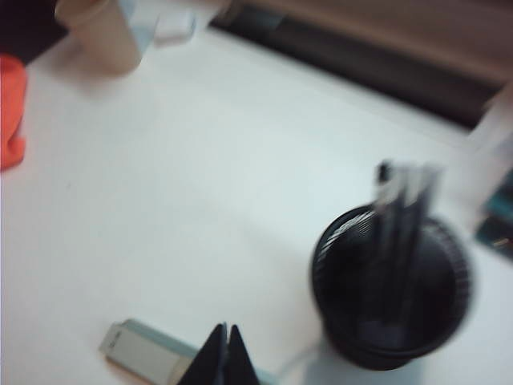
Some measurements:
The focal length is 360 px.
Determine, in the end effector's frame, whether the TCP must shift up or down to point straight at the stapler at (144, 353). Down.
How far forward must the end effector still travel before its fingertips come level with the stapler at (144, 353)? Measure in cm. 10.8 centimeters.
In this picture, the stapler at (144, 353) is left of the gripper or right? Left.
